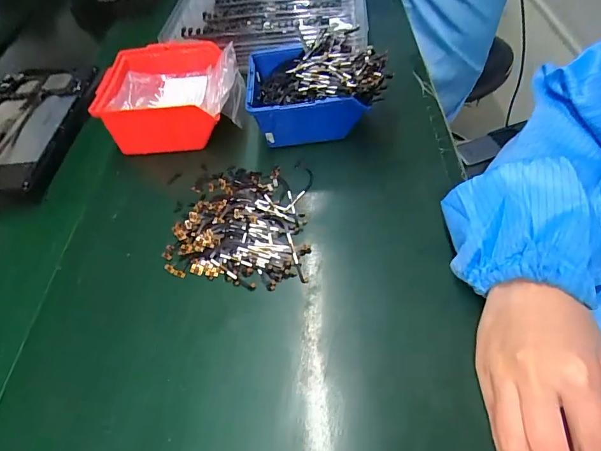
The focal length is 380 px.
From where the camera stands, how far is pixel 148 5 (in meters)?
0.655

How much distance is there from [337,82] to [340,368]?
0.880 ft

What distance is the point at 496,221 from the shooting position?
0.873 ft

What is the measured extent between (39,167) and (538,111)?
497 millimetres

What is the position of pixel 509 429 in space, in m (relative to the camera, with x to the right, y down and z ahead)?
(0.117, 0.115, 0.216)

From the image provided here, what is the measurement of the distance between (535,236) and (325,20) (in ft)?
1.205

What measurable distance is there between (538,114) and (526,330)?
188mm

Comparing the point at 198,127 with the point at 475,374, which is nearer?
the point at 475,374

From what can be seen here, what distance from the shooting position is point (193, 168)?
1.395 feet

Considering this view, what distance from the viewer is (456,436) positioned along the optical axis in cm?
24.4

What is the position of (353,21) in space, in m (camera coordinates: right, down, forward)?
(0.067, -0.258, 0.485)

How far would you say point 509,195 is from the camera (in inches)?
10.57

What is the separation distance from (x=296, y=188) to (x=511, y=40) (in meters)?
0.703

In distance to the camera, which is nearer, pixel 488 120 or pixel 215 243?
pixel 215 243

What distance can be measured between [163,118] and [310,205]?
0.588ft

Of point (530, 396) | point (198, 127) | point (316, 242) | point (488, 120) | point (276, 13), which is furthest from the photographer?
point (488, 120)

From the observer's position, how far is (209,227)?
368 mm

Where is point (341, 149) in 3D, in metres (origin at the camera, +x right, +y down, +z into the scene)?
(0.045, -0.083, 0.420)

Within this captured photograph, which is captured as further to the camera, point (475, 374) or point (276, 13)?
point (276, 13)

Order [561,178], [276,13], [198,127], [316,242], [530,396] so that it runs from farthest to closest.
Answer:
[276,13] > [198,127] > [316,242] > [561,178] > [530,396]

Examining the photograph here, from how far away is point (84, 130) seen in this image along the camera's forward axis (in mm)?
422

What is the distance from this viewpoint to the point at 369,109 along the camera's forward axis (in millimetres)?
386

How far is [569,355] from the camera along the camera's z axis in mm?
208
